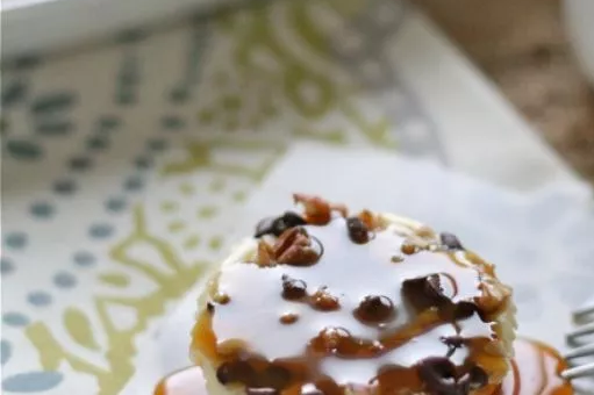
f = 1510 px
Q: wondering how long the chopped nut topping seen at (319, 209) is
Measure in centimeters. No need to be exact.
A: Around 1 cm, longest side.
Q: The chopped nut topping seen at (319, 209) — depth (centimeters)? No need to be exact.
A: Close to 30 cm.
